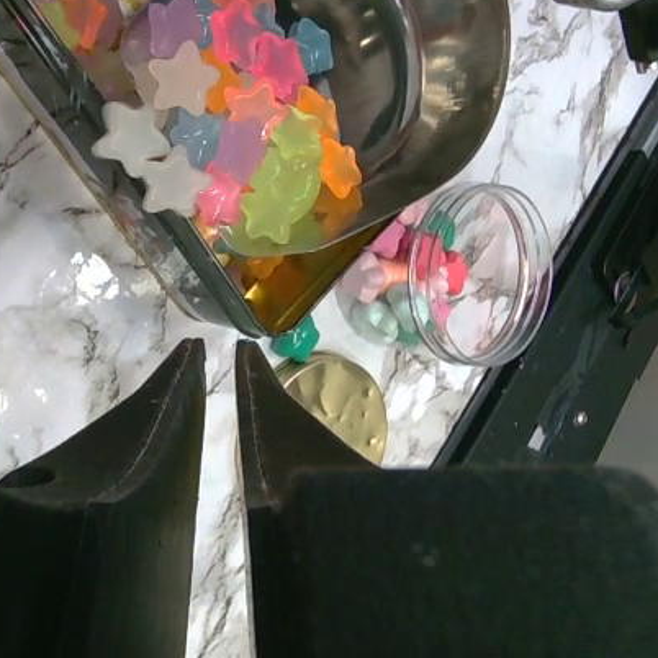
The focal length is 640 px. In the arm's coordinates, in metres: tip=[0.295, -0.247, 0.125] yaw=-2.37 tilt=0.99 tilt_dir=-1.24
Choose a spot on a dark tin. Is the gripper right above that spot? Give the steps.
Dark tin: pixel (72, 154)
Going straight down, the gripper lands at: (67, 318)
Offset right in the picture: about -0.002 m
Offset up in the picture: about 0.059 m
Picture right, in the arm's axes = (cos(yaw), sin(yaw)) = (cos(-2.37), sin(-2.37)) = (-0.717, -0.697)
Picture up, in the arm's axes = (-sin(yaw), cos(yaw)) = (0.697, -0.717)
Move = offset right * picture right + offset up * picture up = -0.002 * (-0.717, -0.697) + 0.059 * (0.697, -0.717) = (0.043, -0.041) m
Goal = tip + move = (0.295, -0.247) + (0.043, -0.041) = (0.338, -0.288) m
Length of the move = sqrt(0.043^2 + (-0.041)^2) = 0.059 m
Lined up (within 0.02 m)? 0.059 >= 0.02, so no
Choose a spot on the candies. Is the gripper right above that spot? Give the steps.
Candies: pixel (239, 118)
Going straight down, the gripper lands at: (67, 318)
Offset right in the picture: about 0.031 m
Offset up in the picture: about 0.065 m
Picture right, in the arm's axes = (cos(yaw), sin(yaw)) = (cos(-2.37), sin(-2.37)) = (-0.717, -0.697)
Picture up, in the arm's axes = (-sin(yaw), cos(yaw)) = (0.697, -0.717)
Move = offset right * picture right + offset up * picture up = 0.031 * (-0.717, -0.697) + 0.065 * (0.697, -0.717) = (0.023, -0.068) m
Goal = tip + move = (0.295, -0.247) + (0.023, -0.068) = (0.318, -0.315) m
Length of the move = sqrt(0.023^2 + (-0.068)^2) = 0.072 m
Lined up (within 0.02 m)? 0.072 >= 0.02, so no
